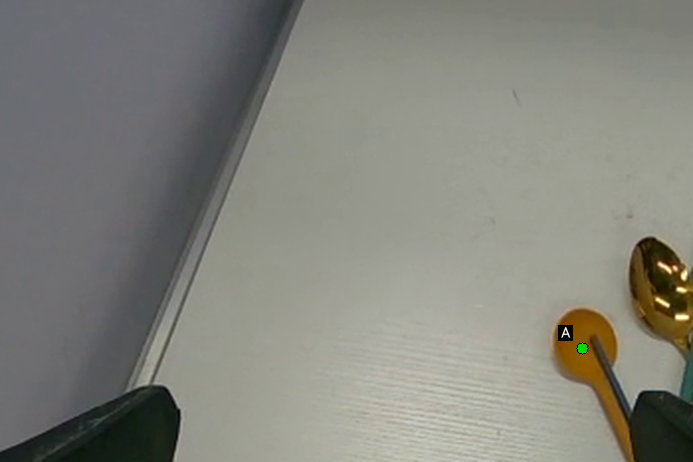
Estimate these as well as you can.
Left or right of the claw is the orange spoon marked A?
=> Right
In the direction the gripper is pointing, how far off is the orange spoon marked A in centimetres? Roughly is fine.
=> Approx. 21 cm
